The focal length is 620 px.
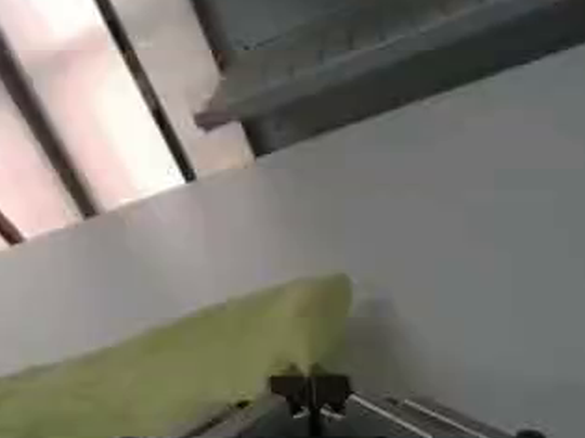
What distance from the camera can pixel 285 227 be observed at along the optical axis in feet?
1.416

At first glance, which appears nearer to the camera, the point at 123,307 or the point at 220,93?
the point at 123,307

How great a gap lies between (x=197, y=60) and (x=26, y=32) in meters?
0.503

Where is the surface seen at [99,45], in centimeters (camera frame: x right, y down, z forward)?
(-53.9, -48.1, 174.1)

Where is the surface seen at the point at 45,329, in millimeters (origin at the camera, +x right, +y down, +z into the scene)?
(-180, 81, 444)

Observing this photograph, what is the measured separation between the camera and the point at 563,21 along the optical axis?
4.337 ft

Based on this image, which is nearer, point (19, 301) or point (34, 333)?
point (34, 333)

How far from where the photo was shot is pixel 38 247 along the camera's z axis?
2.039ft

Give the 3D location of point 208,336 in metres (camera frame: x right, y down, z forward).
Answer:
(-0.042, 0.059, 0.303)

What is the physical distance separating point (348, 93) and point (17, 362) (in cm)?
114.2

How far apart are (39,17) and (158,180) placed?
1.828 ft

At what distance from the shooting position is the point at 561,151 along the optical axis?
0.372 meters

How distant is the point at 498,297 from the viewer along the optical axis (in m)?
0.278

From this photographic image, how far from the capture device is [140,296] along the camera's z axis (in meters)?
0.430

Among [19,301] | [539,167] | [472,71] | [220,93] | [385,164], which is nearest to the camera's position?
[539,167]

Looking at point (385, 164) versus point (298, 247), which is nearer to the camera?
point (298, 247)

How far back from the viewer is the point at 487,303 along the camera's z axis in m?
0.277

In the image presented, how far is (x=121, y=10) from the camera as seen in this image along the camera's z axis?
1.657m

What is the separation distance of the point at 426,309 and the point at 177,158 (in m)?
0.848

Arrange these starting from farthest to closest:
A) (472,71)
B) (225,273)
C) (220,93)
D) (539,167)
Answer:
(472,71) → (220,93) → (225,273) → (539,167)

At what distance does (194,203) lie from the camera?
54.9 centimetres

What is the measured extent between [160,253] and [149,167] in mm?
1473

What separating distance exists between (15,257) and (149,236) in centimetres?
19.3
